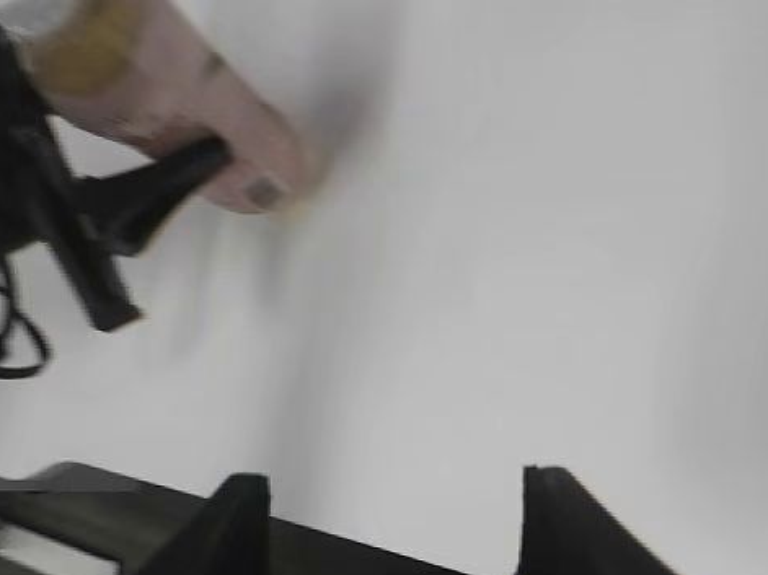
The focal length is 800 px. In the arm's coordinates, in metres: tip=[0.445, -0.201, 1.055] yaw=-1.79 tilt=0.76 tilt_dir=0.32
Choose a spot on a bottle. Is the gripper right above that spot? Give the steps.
Bottle: at (163, 90)
Spot straight below the gripper: (656, 526)
Offset right in the image ≈ -0.171 m
Offset up in the image ≈ 0.189 m
Image right, in the arm's axes = (cos(yaw), sin(yaw)) = (cos(-1.79), sin(-1.79)) = (-0.217, -0.976)
Image up, in the arm's axes = (-sin(yaw), cos(yaw)) = (0.976, -0.217)
Move = offset right × image right + offset up × image up = -0.171 × (-0.217, -0.976) + 0.189 × (0.976, -0.217) = (0.222, 0.126) m
Goal = tip + move = (0.445, -0.201) + (0.222, 0.126) = (0.667, -0.075) m
Length of the move = √(0.222² + 0.126²) = 0.255 m
Lined up (within 0.02 m)? 0.255 ≥ 0.02, so no
